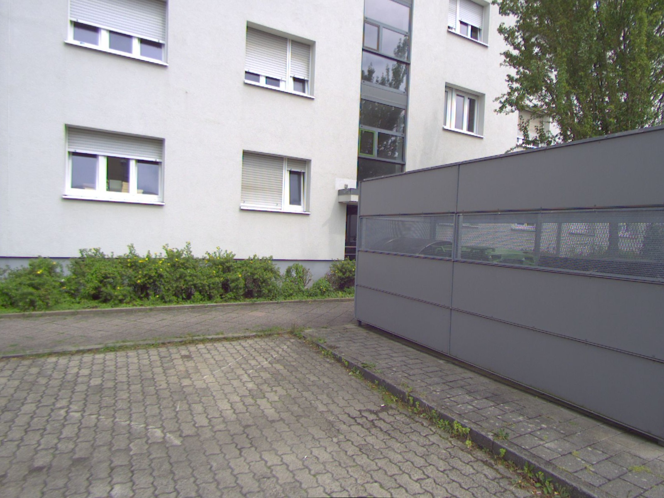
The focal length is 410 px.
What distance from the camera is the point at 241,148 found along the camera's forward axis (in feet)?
32.3

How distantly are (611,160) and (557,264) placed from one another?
92cm

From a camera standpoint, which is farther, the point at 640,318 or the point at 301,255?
the point at 301,255

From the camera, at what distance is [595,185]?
3.26 meters

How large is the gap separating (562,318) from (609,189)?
3.68 ft

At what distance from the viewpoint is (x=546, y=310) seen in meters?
3.64

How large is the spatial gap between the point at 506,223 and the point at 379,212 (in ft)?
7.69

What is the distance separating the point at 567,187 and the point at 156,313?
6000 millimetres

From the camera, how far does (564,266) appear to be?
3.44 meters

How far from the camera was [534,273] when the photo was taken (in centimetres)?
375

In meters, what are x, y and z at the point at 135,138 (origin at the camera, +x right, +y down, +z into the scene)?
(-4.10, -2.22, 8.80)

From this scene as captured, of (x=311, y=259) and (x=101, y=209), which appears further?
(x=311, y=259)

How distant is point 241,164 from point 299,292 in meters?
3.42

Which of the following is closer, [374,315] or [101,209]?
[374,315]

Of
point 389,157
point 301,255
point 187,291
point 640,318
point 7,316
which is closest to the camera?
point 640,318

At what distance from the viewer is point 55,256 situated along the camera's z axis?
7.90 meters

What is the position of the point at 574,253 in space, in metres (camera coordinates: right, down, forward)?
(2.10, 0.04, 3.42)

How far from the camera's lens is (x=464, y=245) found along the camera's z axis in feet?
15.2

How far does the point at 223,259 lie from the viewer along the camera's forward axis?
8350 mm

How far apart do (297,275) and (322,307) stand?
1875mm

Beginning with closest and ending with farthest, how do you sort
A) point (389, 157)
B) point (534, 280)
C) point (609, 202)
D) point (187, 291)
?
1. point (609, 202)
2. point (534, 280)
3. point (187, 291)
4. point (389, 157)

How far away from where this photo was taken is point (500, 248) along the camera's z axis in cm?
410

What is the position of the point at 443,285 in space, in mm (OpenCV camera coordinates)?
(1338, 421, 4824)
